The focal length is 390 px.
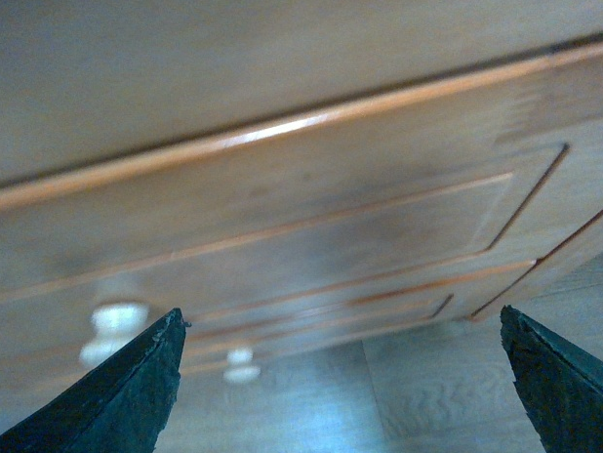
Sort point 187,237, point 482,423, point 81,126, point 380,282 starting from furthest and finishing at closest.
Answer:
point 482,423
point 380,282
point 187,237
point 81,126

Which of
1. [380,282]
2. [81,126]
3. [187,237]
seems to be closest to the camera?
[81,126]

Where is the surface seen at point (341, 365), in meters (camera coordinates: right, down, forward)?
(0.044, 0.156, 0.433)

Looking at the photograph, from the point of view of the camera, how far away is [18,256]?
9.4 centimetres

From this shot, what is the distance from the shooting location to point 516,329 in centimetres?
9.2

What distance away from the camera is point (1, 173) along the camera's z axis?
0.239 feet

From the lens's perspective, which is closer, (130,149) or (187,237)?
(130,149)

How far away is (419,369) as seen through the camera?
1.373 feet

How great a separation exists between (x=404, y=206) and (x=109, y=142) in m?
0.072

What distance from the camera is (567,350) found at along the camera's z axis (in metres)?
0.079

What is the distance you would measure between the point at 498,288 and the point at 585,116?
186 millimetres

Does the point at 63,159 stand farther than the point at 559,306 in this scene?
No

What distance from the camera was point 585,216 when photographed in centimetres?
14.7

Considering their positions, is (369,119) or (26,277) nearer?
(369,119)

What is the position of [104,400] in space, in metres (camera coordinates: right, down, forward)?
(-0.034, 0.030, 0.066)

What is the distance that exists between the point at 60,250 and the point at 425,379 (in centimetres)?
40.5

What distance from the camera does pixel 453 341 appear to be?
424 mm

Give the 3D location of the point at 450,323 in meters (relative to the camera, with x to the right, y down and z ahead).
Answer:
(0.167, 0.109, 0.432)

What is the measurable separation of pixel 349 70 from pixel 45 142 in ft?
0.181

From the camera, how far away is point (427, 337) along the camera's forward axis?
43.0 cm

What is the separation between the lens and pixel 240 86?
6.6 centimetres

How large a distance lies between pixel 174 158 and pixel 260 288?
0.081 m

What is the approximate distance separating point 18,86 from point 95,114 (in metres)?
0.011
